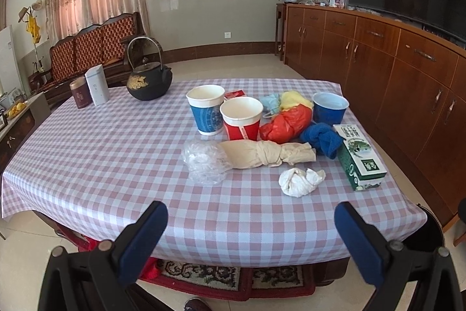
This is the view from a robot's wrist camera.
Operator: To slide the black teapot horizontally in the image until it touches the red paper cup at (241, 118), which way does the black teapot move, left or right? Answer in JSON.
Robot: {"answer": "right"}
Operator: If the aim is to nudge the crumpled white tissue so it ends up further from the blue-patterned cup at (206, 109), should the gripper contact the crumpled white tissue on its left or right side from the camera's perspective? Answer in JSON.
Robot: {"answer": "left"}
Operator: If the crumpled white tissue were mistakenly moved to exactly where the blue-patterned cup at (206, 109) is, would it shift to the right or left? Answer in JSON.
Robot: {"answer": "left"}
